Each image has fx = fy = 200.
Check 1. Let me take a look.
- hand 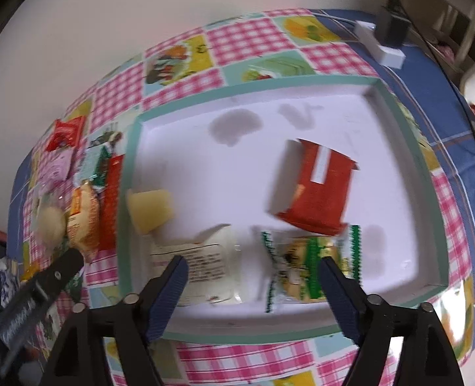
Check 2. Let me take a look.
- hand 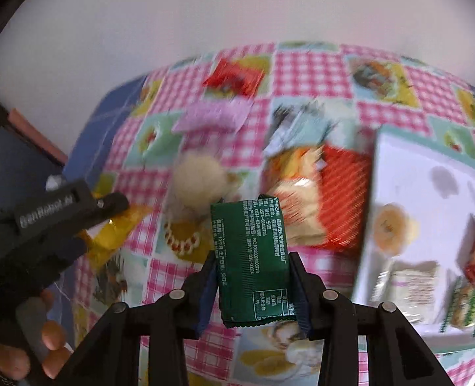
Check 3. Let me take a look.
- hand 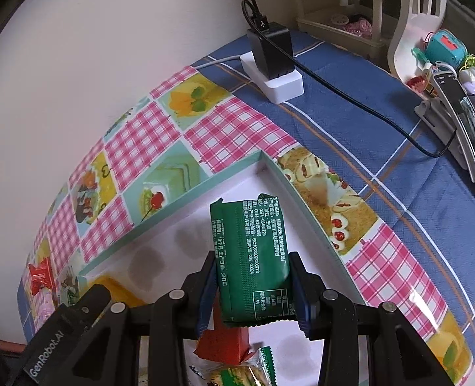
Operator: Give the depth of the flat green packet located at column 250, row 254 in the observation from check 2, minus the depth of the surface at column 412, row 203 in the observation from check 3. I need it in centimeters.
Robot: -3.7
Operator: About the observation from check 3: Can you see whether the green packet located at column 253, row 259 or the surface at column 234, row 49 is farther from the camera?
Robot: surface at column 234, row 49
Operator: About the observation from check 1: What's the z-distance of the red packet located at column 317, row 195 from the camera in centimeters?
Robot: 13.5
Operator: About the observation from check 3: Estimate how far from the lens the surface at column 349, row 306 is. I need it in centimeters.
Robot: 6.2
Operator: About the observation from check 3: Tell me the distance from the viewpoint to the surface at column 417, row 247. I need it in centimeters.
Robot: 12.4
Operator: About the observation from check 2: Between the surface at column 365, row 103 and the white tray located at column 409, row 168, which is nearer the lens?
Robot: white tray located at column 409, row 168
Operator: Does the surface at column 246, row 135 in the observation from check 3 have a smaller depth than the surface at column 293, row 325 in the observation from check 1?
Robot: no
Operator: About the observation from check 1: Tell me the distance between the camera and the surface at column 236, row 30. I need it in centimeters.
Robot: 26.6
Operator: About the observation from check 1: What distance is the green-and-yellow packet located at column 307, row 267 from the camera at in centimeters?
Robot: 12.5
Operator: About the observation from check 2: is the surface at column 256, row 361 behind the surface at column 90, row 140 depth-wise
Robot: no
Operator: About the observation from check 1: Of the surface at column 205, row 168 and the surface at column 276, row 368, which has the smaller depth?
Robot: surface at column 276, row 368
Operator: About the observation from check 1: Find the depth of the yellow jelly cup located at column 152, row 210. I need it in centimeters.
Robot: 15.5
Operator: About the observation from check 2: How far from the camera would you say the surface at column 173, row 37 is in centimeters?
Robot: 33.4
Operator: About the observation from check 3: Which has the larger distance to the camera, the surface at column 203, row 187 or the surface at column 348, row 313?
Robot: surface at column 203, row 187
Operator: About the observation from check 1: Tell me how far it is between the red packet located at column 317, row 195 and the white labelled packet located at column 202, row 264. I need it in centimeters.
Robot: 9.8
